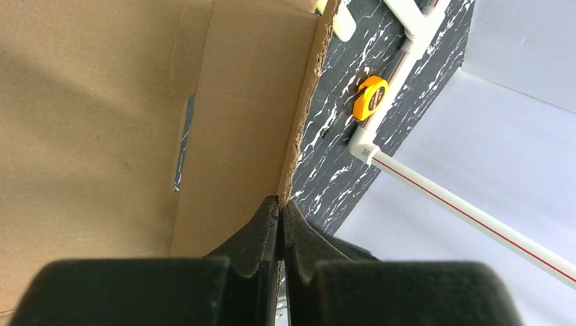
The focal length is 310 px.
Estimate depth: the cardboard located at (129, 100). approximately 19.0cm
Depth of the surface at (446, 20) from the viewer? approximately 55.7cm
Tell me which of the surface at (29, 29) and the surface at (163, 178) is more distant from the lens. the surface at (163, 178)
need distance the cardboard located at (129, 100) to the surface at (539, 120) approximately 87.3cm
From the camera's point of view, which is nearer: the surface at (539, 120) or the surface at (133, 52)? the surface at (133, 52)
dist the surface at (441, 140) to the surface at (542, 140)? approximately 20.9cm
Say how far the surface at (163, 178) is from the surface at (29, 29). approximately 11.6cm
